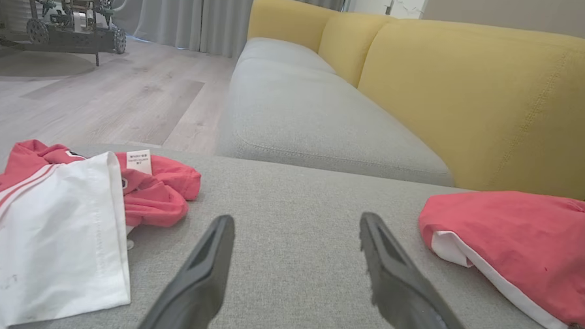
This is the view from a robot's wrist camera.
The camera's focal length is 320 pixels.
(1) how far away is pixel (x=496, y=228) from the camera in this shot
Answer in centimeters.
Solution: ~31.5 centimeters
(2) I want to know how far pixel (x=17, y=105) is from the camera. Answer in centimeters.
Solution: ~135.2 centimeters
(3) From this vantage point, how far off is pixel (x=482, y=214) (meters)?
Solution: ~0.336 meters
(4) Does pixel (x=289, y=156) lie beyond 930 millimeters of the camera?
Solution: no
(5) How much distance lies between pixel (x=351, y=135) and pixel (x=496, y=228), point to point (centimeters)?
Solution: ~45.6 centimeters
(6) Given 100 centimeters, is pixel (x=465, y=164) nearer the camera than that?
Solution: yes
